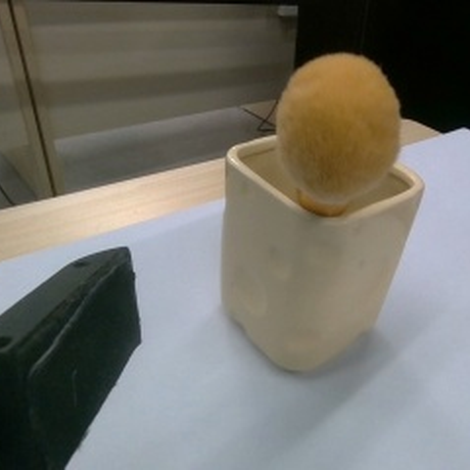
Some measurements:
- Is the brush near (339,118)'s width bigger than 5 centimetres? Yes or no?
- no
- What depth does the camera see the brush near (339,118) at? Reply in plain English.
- Looks like 12.1 centimetres.
